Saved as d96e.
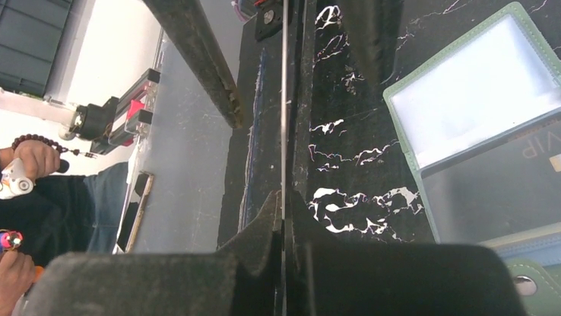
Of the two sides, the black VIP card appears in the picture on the right.
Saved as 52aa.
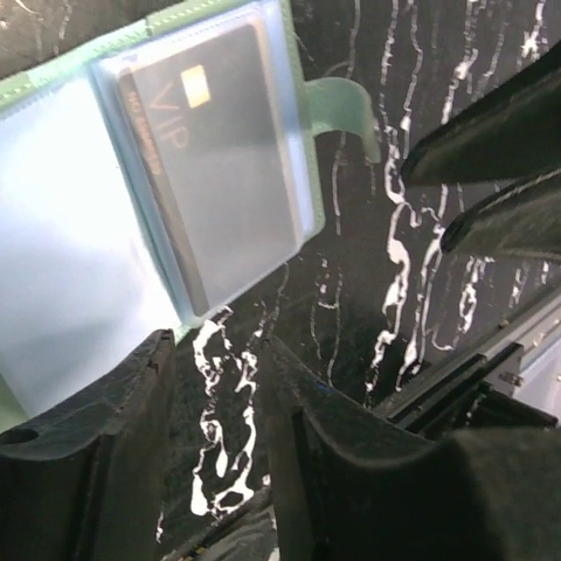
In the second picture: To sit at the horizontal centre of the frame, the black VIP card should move right.
